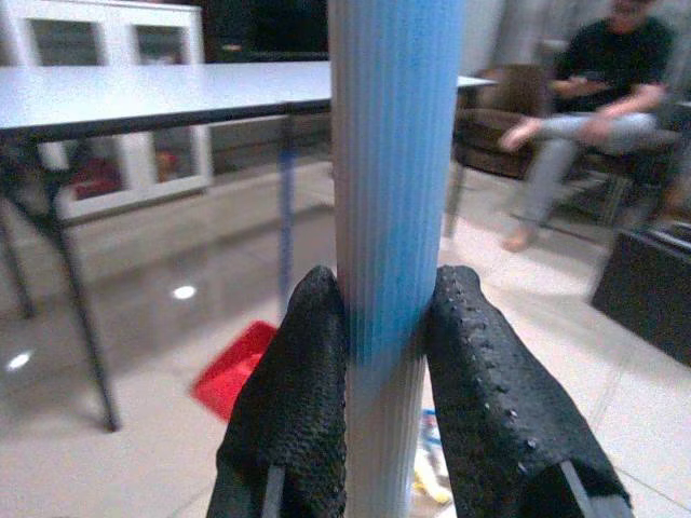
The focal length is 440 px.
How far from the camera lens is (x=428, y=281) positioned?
0.09 m

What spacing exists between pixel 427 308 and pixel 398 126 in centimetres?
3.7

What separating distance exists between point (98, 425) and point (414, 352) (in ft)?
3.78

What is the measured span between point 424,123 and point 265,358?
1.84 inches

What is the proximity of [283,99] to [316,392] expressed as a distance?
98.3cm

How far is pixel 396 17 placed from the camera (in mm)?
62

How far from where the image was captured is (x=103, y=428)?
3.310 ft

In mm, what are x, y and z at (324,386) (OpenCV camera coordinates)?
(-3, 19, 66)

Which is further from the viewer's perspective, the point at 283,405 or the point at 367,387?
the point at 367,387

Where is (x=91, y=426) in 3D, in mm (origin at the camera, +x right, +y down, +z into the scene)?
(-590, 388, 1012)

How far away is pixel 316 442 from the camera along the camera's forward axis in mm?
59

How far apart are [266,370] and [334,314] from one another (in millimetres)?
19

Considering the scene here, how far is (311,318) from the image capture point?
3.15 inches

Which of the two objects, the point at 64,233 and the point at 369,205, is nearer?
the point at 369,205

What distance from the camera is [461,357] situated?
70 millimetres

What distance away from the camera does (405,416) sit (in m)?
0.10

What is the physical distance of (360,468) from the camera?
0.373 ft

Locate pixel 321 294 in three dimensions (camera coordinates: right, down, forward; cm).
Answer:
(-0.5, 0.7, 8.7)

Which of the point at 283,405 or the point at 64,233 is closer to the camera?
the point at 283,405

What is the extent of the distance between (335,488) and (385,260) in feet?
0.12

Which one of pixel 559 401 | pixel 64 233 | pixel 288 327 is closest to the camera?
pixel 559 401

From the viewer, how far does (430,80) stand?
6.7 cm

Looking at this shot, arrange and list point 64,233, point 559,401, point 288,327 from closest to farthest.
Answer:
1. point 559,401
2. point 288,327
3. point 64,233
